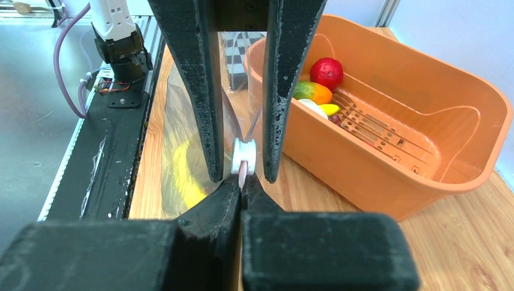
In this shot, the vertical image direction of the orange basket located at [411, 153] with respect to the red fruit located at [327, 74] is down.
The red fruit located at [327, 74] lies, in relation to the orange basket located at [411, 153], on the left side of it in the image.
